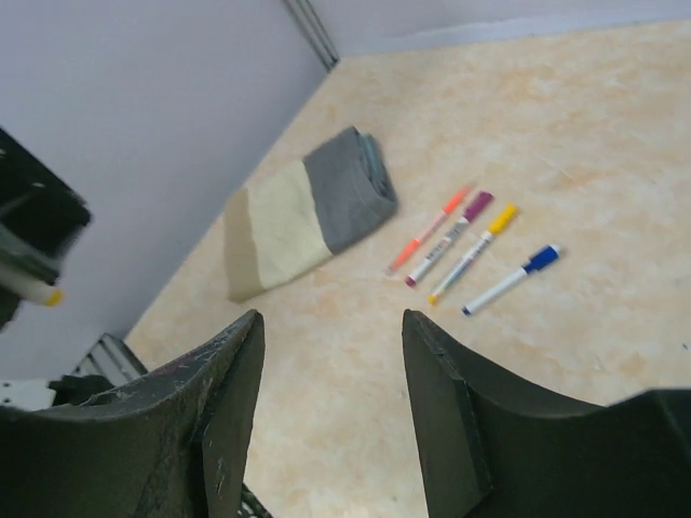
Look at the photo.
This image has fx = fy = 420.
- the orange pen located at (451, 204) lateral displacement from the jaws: 13.2cm to the right
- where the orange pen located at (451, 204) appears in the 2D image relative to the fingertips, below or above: above
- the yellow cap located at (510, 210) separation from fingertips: 36.0cm
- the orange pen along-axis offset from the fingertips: 29.7cm
